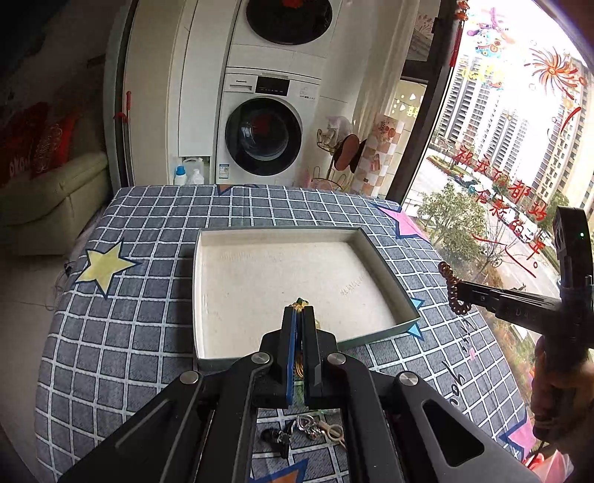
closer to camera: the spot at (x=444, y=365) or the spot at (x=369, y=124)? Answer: the spot at (x=444, y=365)
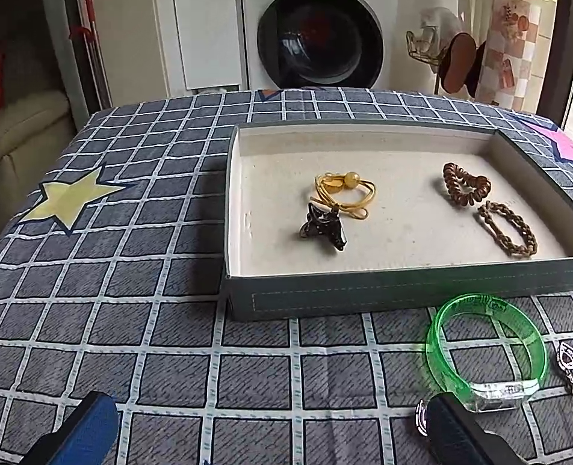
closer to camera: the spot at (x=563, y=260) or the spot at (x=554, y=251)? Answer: the spot at (x=563, y=260)
